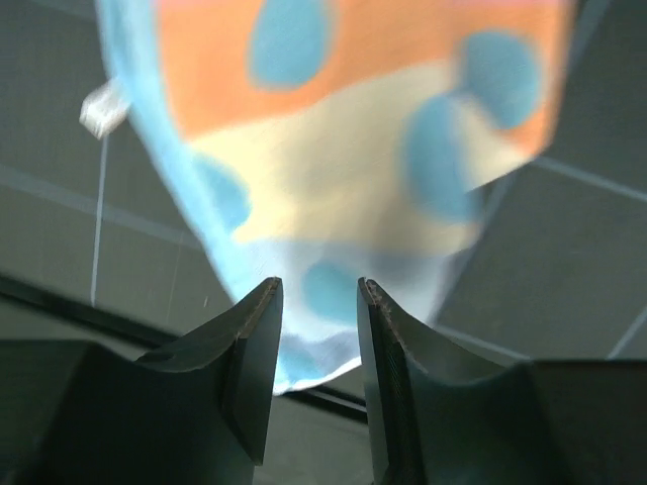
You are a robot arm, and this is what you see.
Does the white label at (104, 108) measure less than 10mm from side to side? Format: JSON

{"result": false}

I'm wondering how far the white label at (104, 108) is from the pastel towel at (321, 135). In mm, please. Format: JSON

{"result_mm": 122}

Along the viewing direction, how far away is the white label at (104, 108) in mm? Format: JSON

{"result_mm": 214}

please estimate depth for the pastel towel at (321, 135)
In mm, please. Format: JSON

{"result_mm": 194}

